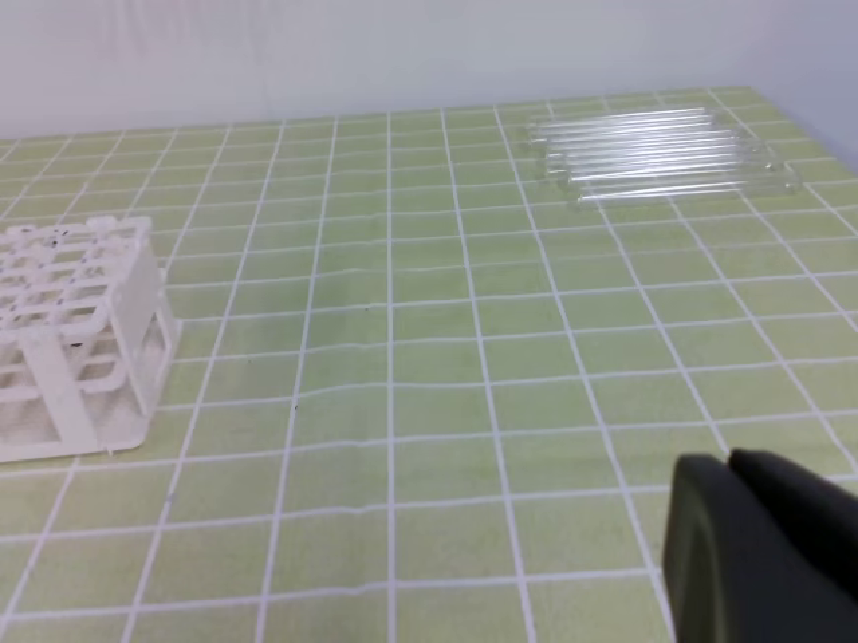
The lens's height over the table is 23.9 centimeters.
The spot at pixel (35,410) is 2.0 centimeters above the table.
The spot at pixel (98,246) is 6.7 centimeters above the table.
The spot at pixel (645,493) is 0.0 centimeters above the table.
